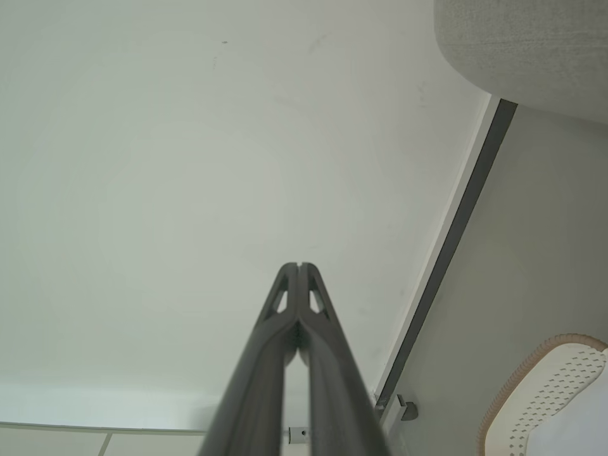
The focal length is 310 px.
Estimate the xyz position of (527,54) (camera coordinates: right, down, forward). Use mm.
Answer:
(171, -133, 239)

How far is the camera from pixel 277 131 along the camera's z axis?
64.5 cm

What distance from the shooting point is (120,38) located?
1.806 ft

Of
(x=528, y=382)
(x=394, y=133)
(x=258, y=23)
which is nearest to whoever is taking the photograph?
(x=528, y=382)

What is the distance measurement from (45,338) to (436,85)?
3.957 feet

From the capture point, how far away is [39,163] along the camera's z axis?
2.086ft

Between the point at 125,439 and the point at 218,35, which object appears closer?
the point at 218,35

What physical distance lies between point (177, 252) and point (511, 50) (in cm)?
72.6

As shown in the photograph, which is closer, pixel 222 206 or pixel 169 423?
pixel 222 206

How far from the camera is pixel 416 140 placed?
67.5 centimetres

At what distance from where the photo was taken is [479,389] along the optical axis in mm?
669

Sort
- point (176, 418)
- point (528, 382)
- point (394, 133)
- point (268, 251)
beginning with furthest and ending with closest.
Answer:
point (176, 418) → point (268, 251) → point (394, 133) → point (528, 382)

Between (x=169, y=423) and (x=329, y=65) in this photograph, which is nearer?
(x=329, y=65)

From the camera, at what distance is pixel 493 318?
0.65 meters

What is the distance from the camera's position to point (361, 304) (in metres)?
0.88

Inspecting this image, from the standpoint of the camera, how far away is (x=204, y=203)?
2.315ft

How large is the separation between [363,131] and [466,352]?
57.8cm

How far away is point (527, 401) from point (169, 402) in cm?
107.2

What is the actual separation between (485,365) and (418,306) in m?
0.26

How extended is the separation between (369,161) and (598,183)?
1.286 feet

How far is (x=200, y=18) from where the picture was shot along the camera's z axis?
1.797 ft

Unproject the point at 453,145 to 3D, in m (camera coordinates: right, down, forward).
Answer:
(0.326, -0.179, 0.687)

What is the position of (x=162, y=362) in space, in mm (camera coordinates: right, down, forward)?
(-447, 423, 939)
